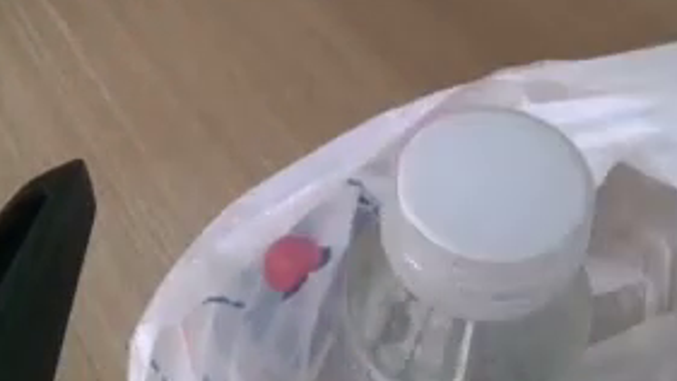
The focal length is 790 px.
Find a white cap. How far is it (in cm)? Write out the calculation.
Pixel: (490, 210)
Edges: (486, 109), (486, 319)
Size in the image = 319 - 109 = 210 px
Physical size: about 4.4 cm
Depth = focal length * physical size / size in the image = 790 * 4.4 / 210 = 16.6 cm
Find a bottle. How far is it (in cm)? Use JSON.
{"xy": [468, 300], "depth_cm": 16.3}
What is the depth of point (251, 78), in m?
0.434
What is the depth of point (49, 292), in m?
0.105
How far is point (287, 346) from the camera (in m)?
0.304
